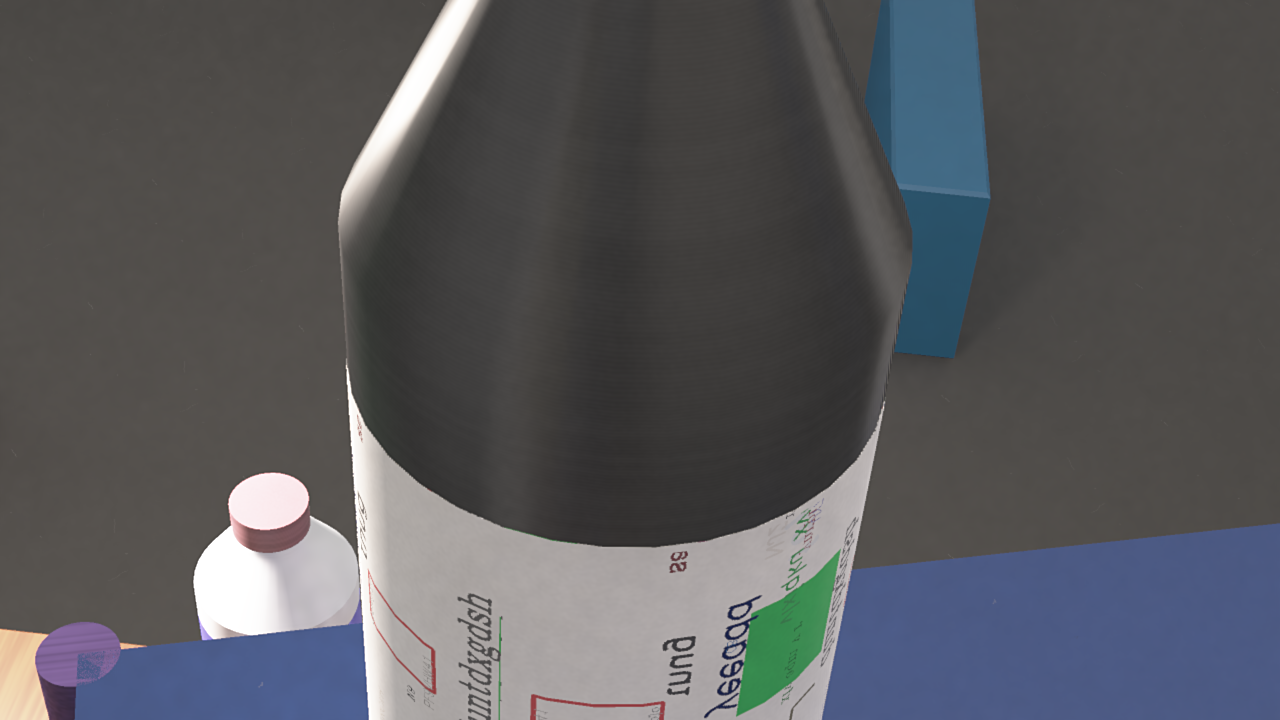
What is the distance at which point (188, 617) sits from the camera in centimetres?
164.7

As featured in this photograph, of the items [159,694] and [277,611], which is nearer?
[159,694]

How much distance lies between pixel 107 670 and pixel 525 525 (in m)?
0.177

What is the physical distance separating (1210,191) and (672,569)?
2.172m

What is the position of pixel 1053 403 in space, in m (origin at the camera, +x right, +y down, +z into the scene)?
(0.442, 0.046, 1.936)

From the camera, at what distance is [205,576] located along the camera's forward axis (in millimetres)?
708

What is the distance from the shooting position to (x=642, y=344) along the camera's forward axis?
19.0cm

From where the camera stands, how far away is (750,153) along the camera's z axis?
0.618 ft

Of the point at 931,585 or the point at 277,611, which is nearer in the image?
the point at 931,585

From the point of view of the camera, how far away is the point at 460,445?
20.3 cm

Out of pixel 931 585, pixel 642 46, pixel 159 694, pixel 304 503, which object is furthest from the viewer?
pixel 304 503

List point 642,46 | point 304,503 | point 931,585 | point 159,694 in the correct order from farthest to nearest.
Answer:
point 304,503, point 931,585, point 159,694, point 642,46

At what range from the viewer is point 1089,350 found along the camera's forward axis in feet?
6.581

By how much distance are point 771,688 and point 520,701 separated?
33 millimetres

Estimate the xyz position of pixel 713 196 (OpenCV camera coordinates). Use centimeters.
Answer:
(0.8, -1.7, 18.8)

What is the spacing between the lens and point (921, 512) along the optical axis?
1.802 meters

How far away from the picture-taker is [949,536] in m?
1.779

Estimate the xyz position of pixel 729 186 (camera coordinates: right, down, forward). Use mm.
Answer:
(9, -18, 188)

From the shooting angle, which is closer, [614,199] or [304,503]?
[614,199]

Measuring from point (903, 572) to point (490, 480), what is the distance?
19.8 centimetres

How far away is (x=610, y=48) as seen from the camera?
0.599 feet

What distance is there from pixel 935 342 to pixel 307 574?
1.346 m
